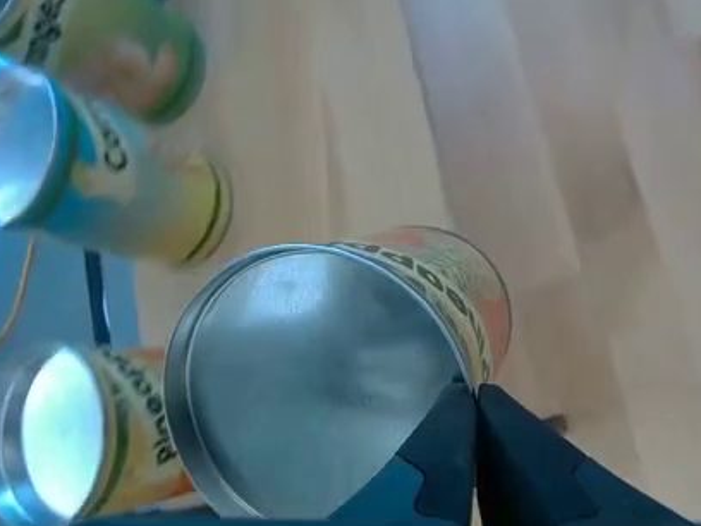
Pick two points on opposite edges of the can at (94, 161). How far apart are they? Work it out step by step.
True size ≈ 6.3 cm
Edge pixels: (78, 244), (106, 104)
Size in pixels = √((106 − 78)² + (244 − 104)²) = 143 px
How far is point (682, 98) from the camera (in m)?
0.35
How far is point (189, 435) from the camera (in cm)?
12.5
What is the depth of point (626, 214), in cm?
35.9
